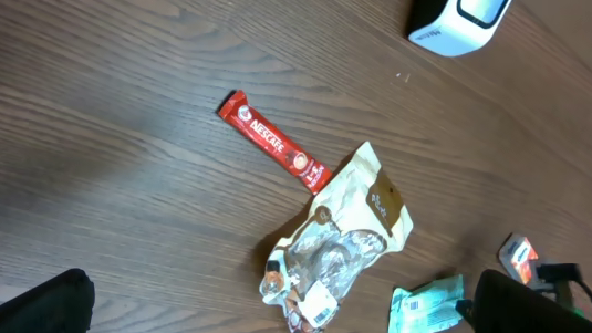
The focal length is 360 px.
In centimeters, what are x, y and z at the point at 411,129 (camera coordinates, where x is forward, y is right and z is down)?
(49.2, 15.4, -4.9)

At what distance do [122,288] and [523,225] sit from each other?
25.72 inches

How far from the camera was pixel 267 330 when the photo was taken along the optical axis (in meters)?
0.43

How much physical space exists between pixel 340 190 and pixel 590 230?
66.9cm

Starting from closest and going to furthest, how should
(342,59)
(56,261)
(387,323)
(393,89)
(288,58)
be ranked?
1. (56,261)
2. (288,58)
3. (342,59)
4. (393,89)
5. (387,323)

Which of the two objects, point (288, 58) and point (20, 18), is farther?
point (288, 58)

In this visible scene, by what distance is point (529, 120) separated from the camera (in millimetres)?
618

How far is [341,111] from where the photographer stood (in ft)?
1.42

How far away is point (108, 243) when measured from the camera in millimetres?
329

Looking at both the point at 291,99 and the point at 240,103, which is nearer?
the point at 240,103

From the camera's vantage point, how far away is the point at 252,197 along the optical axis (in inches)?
15.49

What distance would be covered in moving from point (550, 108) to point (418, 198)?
0.33m

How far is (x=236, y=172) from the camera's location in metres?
0.38

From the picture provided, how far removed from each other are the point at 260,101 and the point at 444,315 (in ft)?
1.40

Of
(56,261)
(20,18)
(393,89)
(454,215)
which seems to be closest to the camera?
(20,18)

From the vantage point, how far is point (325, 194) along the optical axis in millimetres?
426

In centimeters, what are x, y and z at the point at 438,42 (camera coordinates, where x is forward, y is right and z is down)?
(45.5, 17.8, -15.5)

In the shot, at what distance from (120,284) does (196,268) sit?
0.07 meters

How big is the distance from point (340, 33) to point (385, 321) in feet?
1.30

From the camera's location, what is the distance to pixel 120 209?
0.33 m

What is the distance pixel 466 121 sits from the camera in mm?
543

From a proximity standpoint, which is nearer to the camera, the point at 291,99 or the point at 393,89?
the point at 291,99

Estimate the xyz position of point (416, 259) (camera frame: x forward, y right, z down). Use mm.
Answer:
(534, 175, 135)
